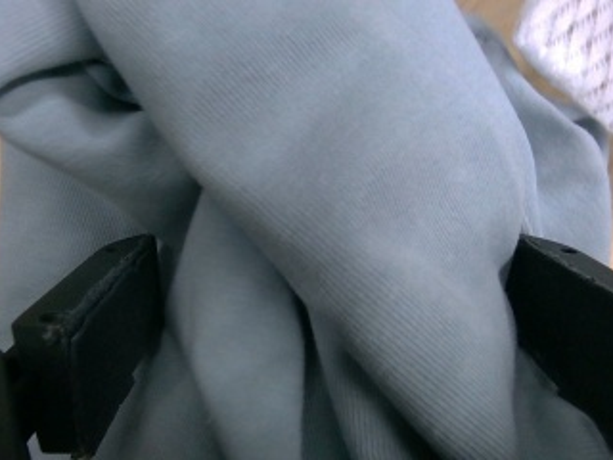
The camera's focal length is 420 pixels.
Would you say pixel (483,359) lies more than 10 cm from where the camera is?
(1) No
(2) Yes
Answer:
(1) No
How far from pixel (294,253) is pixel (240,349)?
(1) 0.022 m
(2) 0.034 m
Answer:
(1) 0.022 m
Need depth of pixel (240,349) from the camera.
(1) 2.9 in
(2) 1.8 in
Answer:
(1) 2.9 in
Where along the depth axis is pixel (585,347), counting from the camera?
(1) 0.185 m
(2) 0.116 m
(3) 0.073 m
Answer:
(3) 0.073 m
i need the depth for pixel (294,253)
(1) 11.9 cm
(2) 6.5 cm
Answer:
(2) 6.5 cm
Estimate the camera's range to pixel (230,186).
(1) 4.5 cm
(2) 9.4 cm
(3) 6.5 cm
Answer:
(3) 6.5 cm
